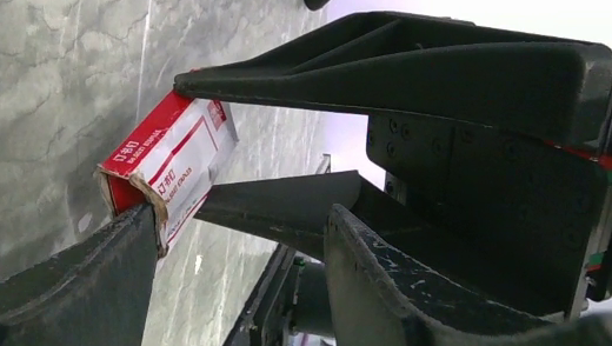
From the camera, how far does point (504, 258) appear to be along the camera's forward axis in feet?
0.511

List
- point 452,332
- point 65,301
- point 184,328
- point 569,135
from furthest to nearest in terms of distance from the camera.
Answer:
point 184,328 > point 569,135 > point 65,301 > point 452,332

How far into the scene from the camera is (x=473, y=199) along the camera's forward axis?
0.164 metres

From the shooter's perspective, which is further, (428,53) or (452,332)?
(428,53)

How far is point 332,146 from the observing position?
0.719 metres

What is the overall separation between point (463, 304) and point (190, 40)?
18.3cm

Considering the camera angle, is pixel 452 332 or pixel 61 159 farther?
pixel 61 159

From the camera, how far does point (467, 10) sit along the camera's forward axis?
24.42 inches

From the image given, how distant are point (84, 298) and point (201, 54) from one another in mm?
173

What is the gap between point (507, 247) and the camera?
0.154 m

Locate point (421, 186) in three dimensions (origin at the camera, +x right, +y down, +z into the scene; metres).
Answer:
(0.041, 0.005, 0.186)

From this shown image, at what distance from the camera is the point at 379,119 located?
0.664 ft

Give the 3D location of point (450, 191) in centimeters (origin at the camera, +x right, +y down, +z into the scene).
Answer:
(4.7, 0.6, 17.3)

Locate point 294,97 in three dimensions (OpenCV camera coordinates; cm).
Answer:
(-0.4, -2.3, 15.3)

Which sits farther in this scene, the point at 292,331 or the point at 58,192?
the point at 292,331

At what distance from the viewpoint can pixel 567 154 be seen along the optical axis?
0.133 meters

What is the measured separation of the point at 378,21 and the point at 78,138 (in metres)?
0.111

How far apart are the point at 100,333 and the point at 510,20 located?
628 mm

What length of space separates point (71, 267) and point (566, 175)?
0.386 ft

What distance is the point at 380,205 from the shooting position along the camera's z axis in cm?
18.5

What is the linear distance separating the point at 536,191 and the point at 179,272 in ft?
0.521

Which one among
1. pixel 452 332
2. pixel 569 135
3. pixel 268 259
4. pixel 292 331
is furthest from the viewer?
pixel 292 331

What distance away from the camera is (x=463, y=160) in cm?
16.6
